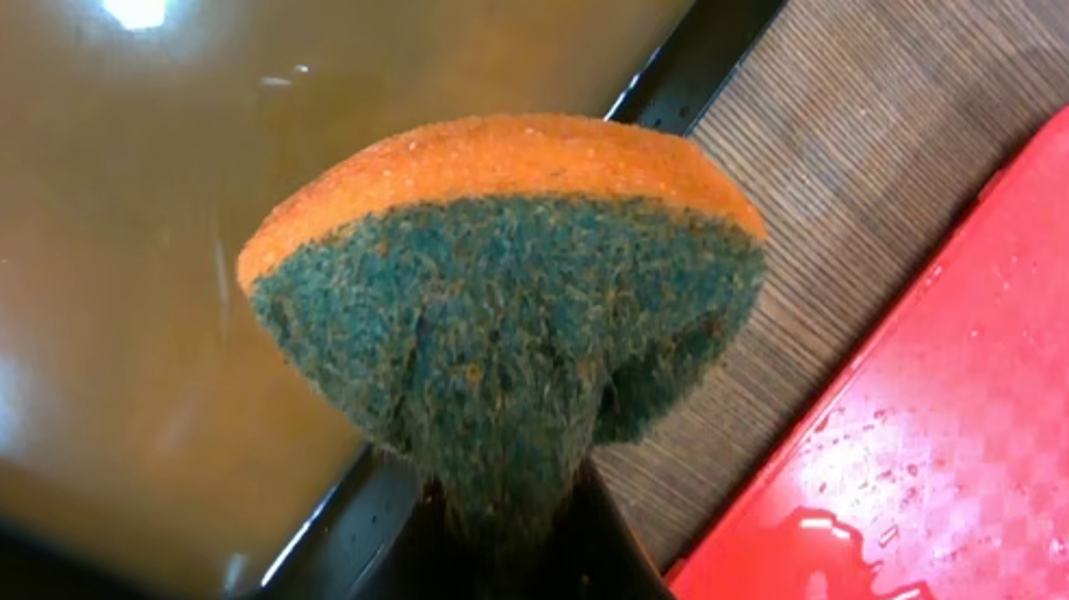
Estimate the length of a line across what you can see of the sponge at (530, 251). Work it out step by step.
Real size ~ 4.5 cm
Opposite edges: (356, 426), (650, 132)
Size in pixels = sqrt((650 - 356)**2 + (426 - 132)**2) = 416 px
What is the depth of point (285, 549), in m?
0.193
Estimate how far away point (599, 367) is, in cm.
7.0
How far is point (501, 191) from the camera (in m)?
0.064
